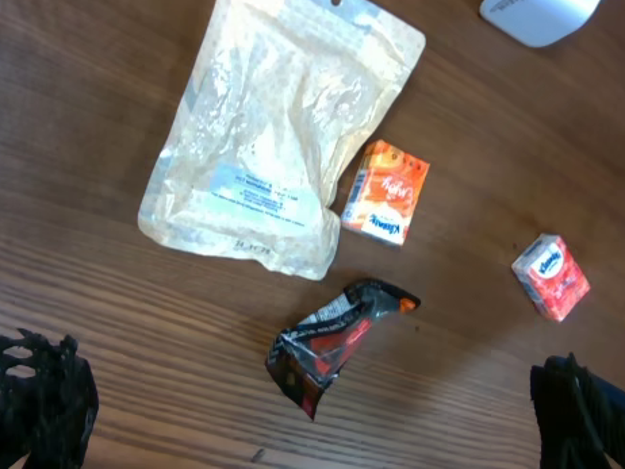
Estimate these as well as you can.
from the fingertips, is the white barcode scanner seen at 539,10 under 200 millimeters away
No

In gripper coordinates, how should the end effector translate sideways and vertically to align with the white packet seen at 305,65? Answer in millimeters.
11 millimeters to the left and 37 millimeters up

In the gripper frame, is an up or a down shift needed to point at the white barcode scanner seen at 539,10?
Up

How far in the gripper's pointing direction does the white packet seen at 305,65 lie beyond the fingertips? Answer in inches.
10.6 inches

